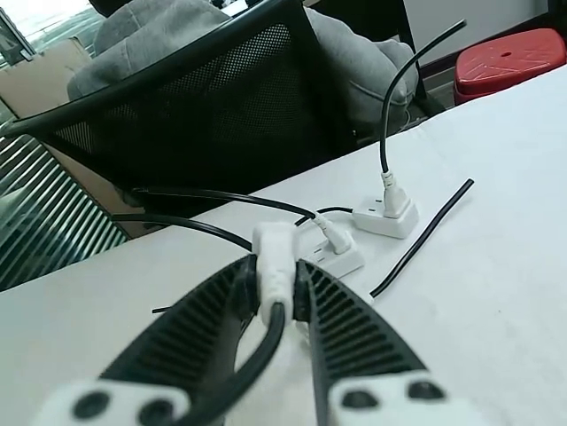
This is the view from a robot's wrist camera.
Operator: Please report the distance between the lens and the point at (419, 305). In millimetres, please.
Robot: 280 millimetres
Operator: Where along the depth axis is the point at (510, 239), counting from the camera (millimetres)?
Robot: 287 millimetres
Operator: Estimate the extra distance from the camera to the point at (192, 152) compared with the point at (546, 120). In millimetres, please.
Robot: 267 millimetres
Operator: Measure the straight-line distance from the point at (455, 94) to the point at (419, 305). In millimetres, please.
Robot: 822 millimetres
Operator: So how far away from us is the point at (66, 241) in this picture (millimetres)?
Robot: 970 millimetres
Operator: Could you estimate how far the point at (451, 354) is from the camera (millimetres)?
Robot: 245 millimetres
